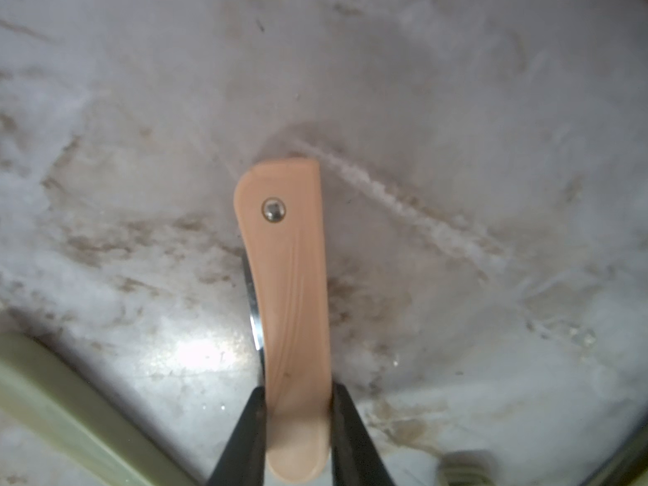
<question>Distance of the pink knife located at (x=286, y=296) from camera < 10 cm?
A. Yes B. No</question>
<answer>A</answer>
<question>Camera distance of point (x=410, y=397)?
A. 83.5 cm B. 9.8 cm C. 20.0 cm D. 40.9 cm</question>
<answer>B</answer>
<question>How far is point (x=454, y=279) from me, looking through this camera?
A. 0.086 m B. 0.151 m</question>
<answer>A</answer>
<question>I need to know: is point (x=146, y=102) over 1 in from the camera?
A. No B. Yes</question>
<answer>B</answer>
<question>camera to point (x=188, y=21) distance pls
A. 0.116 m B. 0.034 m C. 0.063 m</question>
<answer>C</answer>
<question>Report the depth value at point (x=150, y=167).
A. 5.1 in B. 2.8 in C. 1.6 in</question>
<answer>B</answer>
